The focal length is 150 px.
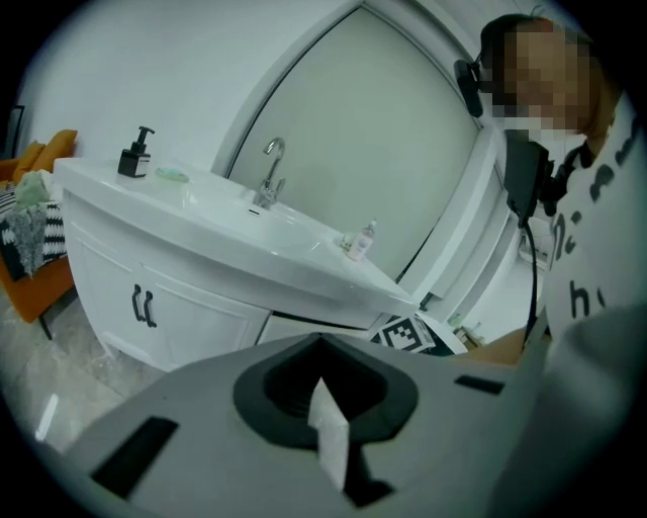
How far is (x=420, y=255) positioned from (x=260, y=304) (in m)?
1.406

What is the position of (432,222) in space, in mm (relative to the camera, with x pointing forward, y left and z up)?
(1166, -978, 334)

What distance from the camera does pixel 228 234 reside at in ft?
0.633

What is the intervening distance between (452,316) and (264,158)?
9.971 feet

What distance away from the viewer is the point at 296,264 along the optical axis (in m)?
0.233

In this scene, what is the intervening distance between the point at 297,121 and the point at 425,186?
3.322 ft

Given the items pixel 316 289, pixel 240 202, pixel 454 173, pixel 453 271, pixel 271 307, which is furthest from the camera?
pixel 453 271

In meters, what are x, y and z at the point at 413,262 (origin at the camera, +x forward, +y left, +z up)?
(1.284, -0.848, -0.028)

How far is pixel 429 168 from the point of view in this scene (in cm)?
93.2

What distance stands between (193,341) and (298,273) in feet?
1.189

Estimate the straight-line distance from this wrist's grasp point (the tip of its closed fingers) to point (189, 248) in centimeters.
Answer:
22.4

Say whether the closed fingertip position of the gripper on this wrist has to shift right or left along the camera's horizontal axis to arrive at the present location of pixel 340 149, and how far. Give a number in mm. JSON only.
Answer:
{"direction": "right", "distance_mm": 96}

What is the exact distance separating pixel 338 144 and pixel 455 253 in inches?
66.71

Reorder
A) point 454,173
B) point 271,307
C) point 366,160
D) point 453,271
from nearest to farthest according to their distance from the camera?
point 271,307 < point 366,160 < point 454,173 < point 453,271

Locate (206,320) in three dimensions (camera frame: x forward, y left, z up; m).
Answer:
(0.284, 0.260, -0.137)

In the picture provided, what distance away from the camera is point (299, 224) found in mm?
654

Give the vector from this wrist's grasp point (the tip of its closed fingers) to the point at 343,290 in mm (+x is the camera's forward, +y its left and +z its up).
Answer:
(170, -32, -5)

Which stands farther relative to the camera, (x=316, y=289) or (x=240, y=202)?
(x=240, y=202)

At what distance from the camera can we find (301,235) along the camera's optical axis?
0.609 metres

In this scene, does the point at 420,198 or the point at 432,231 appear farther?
the point at 432,231

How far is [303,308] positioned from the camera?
0.323 meters

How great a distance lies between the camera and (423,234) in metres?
1.200

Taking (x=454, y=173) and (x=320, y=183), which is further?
(x=454, y=173)

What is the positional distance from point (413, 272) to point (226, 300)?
1420 mm

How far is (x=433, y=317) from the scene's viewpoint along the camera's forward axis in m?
1.750

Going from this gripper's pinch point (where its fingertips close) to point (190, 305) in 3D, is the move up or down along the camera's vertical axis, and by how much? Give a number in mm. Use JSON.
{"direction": "down", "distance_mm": 43}

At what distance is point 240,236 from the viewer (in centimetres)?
20.5
